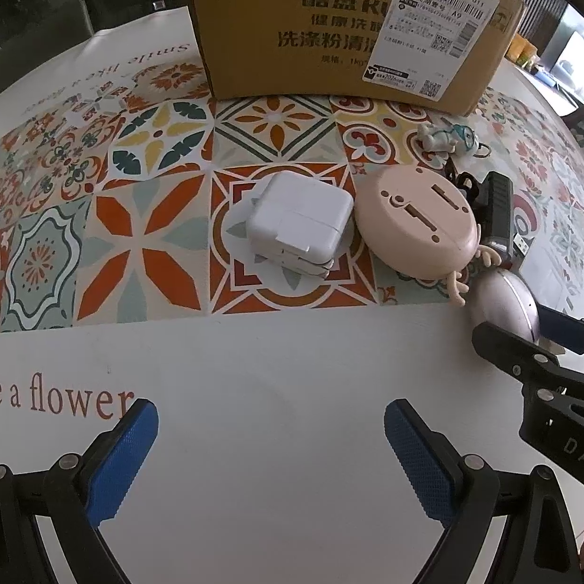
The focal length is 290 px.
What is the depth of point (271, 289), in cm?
14.7
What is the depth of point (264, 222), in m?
0.124
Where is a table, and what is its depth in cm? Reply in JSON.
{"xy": [275, 359], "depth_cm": 14.0}
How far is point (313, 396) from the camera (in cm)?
13.6
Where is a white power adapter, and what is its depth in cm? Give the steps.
Pixel: (298, 222)
Opposite edges: (253, 206), (341, 238)
Size in the image = √((341 − 253)² + (238 − 206)²) = 94 px
Actual size ≈ 4.2 cm
Depth = focal length × actual size / size in the image = 290 × 4.2 / 94 = 13.0 cm
